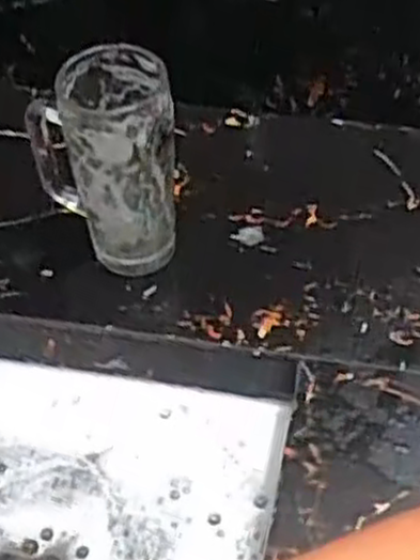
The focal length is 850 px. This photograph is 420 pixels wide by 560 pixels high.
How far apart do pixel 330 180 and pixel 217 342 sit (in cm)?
22.3

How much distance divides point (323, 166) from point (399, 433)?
0.960 feet

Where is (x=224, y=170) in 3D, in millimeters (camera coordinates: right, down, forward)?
(13, -97, 781)

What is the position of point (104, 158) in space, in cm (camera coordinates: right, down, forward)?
(-7.2, -8.2, 59.2)

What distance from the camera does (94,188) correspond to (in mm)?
614

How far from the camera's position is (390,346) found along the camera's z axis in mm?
631

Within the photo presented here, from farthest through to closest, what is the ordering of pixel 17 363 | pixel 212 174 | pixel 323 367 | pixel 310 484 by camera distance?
pixel 212 174, pixel 17 363, pixel 323 367, pixel 310 484

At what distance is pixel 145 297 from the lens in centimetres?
67.5

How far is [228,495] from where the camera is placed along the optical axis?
623mm

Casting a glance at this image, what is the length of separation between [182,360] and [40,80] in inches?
13.61

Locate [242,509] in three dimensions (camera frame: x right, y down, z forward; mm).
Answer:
(24, 169, 614)

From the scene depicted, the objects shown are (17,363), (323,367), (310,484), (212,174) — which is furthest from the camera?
(212,174)

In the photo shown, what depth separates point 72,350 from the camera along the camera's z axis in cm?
68.1

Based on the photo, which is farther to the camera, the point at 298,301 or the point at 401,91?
the point at 401,91

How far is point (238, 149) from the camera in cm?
79.1

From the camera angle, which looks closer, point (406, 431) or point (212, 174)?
point (406, 431)

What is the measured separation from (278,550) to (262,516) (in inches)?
3.44

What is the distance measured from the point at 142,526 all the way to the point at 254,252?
240 mm

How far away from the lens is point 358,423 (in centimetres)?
58.8

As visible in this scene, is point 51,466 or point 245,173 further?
point 245,173

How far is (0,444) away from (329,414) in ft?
0.851

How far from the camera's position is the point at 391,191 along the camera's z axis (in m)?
0.765

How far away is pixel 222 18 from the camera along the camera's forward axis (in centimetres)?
75.7
